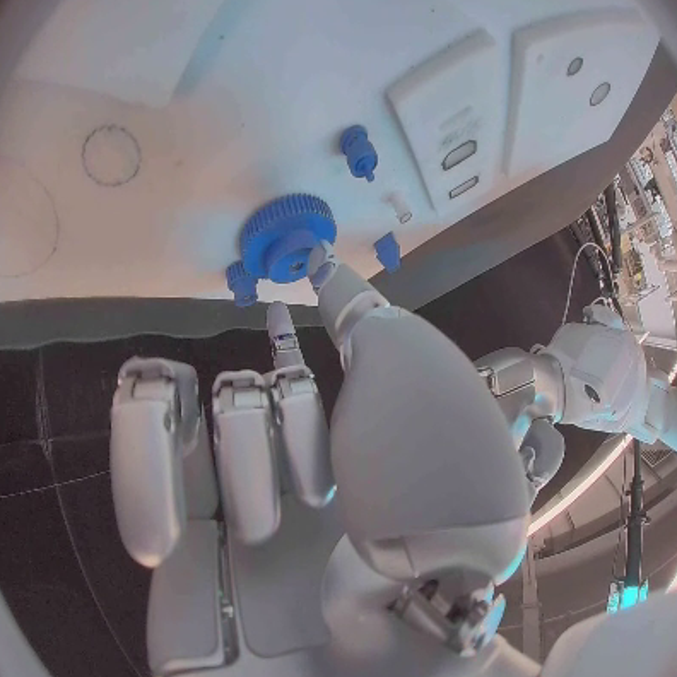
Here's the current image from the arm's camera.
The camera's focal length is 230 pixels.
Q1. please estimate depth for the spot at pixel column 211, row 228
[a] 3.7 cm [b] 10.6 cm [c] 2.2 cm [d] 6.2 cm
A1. b

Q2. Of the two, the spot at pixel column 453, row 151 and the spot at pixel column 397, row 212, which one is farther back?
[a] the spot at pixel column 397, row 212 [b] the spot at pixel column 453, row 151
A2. a

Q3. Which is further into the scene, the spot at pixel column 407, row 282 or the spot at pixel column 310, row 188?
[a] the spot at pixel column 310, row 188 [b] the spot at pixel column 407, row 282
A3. b

